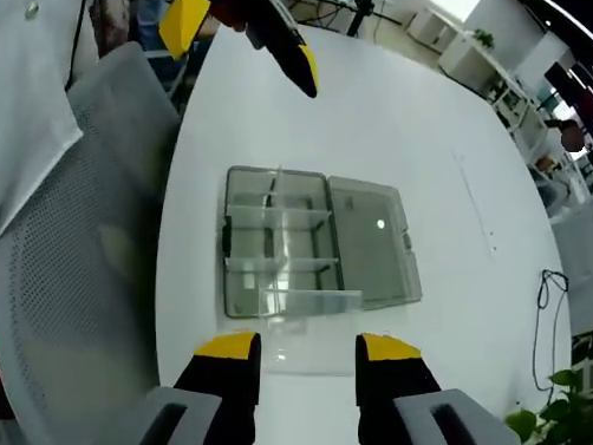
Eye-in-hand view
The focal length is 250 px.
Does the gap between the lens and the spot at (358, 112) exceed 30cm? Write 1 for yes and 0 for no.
1
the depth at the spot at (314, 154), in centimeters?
Somewhere near 36.7cm.
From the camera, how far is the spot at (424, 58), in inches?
Roughly 111.0in.
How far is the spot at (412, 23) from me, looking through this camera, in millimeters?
3033mm, roughly.
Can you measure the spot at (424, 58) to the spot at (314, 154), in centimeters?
~391.5cm
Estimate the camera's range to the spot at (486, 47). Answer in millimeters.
It's roughly 2330mm from the lens.
